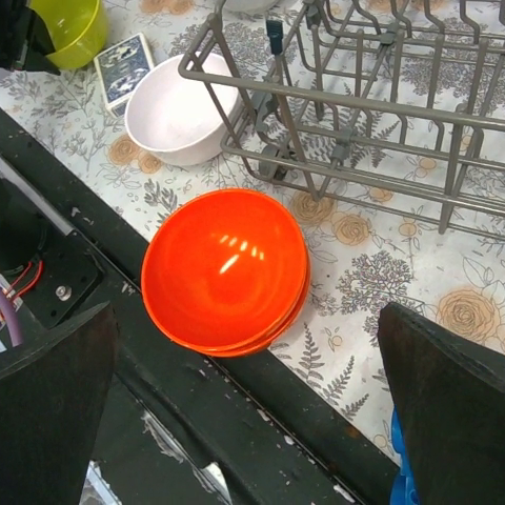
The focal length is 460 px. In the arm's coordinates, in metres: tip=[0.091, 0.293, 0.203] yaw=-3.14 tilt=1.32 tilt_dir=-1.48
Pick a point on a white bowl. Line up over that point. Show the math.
White bowl: at (175, 126)
Spot straight below the gripper: (339, 394)
Offset right in the image ≈ -0.137 m
Offset up in the image ≈ 0.257 m
Image right, in the arm's axes = (cos(yaw), sin(yaw)) = (cos(-3.14), sin(-3.14)) = (-1.000, -0.002)
Image up, in the arm's axes = (-sin(yaw), cos(yaw)) = (0.002, -1.000)
Move = offset right × image right + offset up × image up = -0.137 × (-1.000, -0.002) + 0.257 × (0.002, -1.000) = (0.138, -0.257) m
New position = tip + move = (0.091, 0.293) + (0.138, -0.257) = (0.229, 0.036) m
Distance to move = √(0.138² + (-0.257)²) = 0.292 m
Already lined up (within 0.02 m)? 0.292 ≥ 0.02, so no
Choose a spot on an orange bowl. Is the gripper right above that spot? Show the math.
Orange bowl: at (224, 262)
Spot straight below the gripper: (339, 394)
Offset right in the image ≈ -0.066 m
Offset up in the image ≈ 0.087 m
Image right, in the arm's axes = (cos(yaw), sin(yaw)) = (cos(-3.14), sin(-3.14)) = (-1.000, -0.002)
Image up, in the arm's axes = (-sin(yaw), cos(yaw)) = (0.002, -1.000)
Move = offset right × image right + offset up × image up = -0.066 × (-1.000, -0.002) + 0.087 × (0.002, -1.000) = (0.066, -0.087) m
New position = tip + move = (0.091, 0.293) + (0.066, -0.087) = (0.157, 0.206) m
Distance to move = √(0.066² + (-0.087)²) = 0.109 m
Lined up (within 0.02 m)? 0.109 ≥ 0.02, so no
